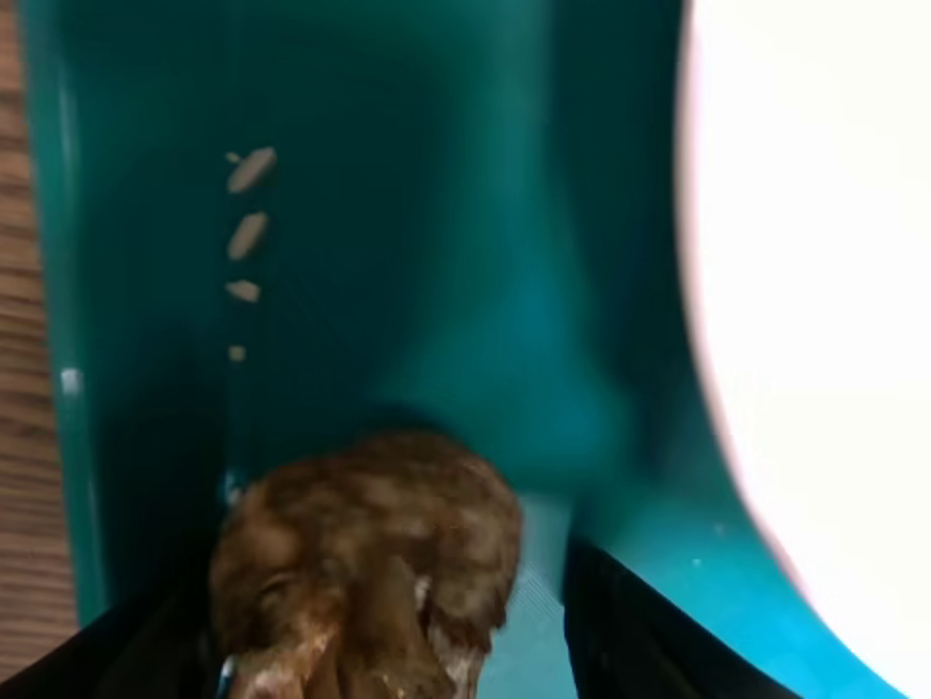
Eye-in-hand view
gripper approach offset of the teal tray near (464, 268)	0.6 centimeters.
TCP correction for the teal tray	0.9 centimeters to the right, 4.6 centimeters up.
